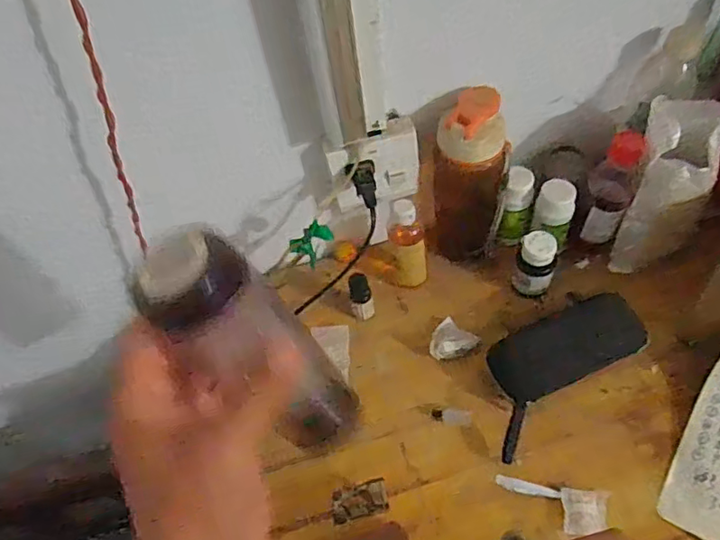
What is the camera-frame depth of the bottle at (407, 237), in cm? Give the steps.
Edges: (400, 198), (415, 287)
Physical size across the view ≈ 9.4 cm
Apparent size = √((415 - 400)² + (287 - 198)²) = 90 px
Focal length ≈ 570 px
Distance = focal length × physical size / apparent size = 570 × 9.4 / 90 = 59.5 cm
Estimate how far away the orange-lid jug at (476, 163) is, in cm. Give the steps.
Edges: (476, 85), (465, 260)
Physical size across the view ≈ 18.1 cm
Apparent size = √((476 - 465)² + (260 - 85)²) = 175 px
Distance = focal length × physical size / apparent size = 570 × 18.1 / 175 = 59.0 cm
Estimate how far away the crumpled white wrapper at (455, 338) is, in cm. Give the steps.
Edges: (437, 324), (474, 349)
Physical size across the view ≈ 4.7 cm
Apparent size = √((474 - 437)² + (349 - 324)²) = 45 px
Distance = focal length × physical size / apparent size = 570 × 4.7 / 45 = 59.5 cm
